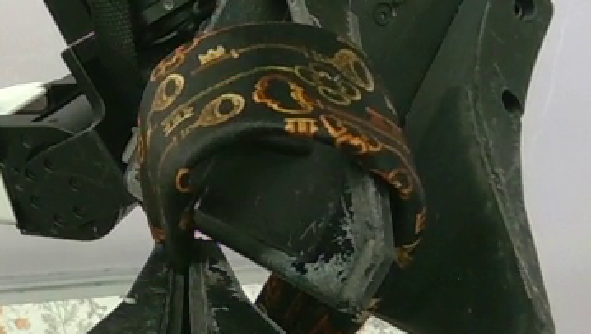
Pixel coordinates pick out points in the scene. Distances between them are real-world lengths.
the point at (491, 13) ↔ the point at (428, 125) distance: 4.0 centimeters.
the point at (160, 0) ↔ the point at (18, 245) distance: 80.0 centimeters.
the point at (443, 155) ↔ the point at (318, 45) distance: 4.5 centimeters.
range to the point at (428, 125): 17.8 centimeters.
the point at (318, 45) camera depth: 14.1 centimeters.
